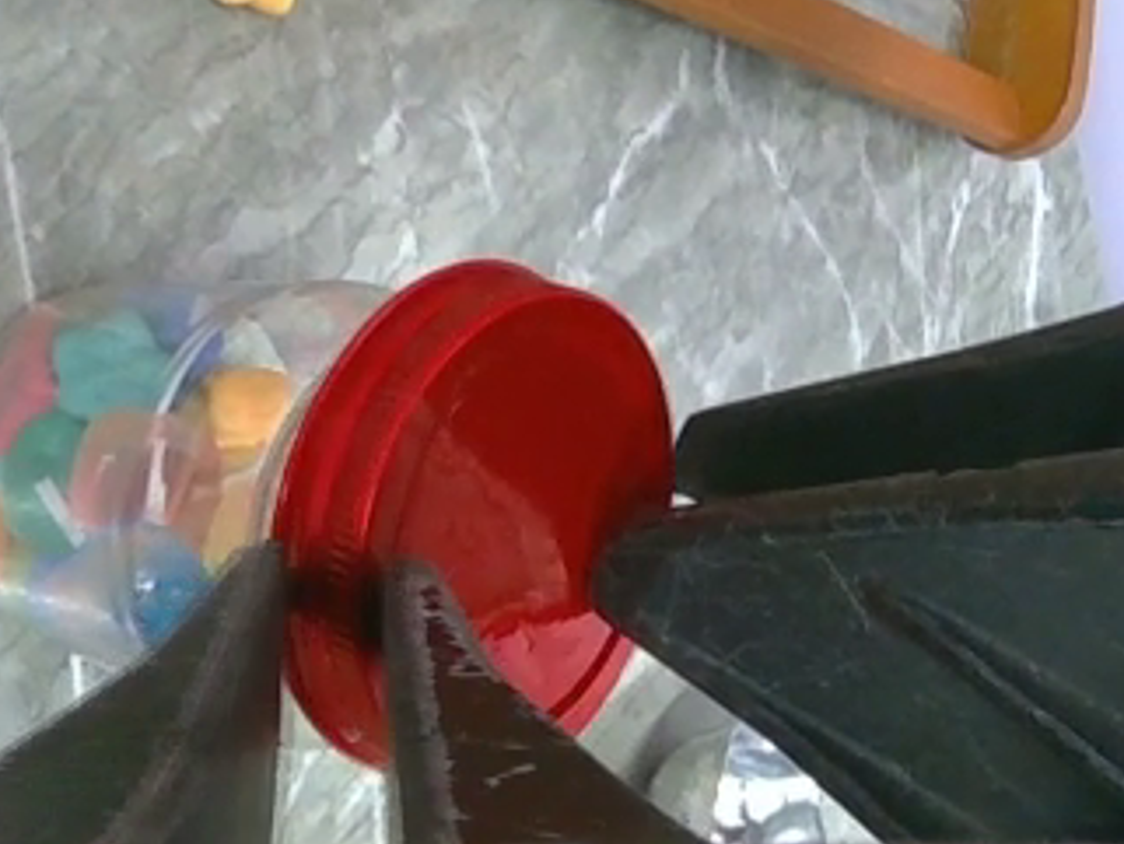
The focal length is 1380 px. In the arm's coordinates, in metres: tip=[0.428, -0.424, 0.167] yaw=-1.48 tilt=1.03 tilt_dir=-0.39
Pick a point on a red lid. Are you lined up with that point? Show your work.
Red lid: at (484, 432)
Where the gripper would land if it went straight down: (320, 581)
Error right in the picture ≈ 0.024 m
Error up in the picture ≈ 0.017 m
Picture right, in the arm's axes = (cos(yaw), sin(yaw)) = (cos(-1.48), sin(-1.48)) = (0.091, -0.996)
Picture up, in the arm's axes = (-sin(yaw), cos(yaw)) = (0.996, 0.091)
Move = error right × picture right + error up × picture up = 0.024 × (0.091, -0.996) + 0.017 × (0.996, 0.091) = (0.019, -0.022) m
Goal = tip + move = (0.428, -0.424) + (0.019, -0.022) = (0.447, -0.446) m
Length of the move = √(0.019² + (-0.022)²) = 0.029 m
Lined up (within 0.02 m)? 0.029 ≥ 0.02, so no
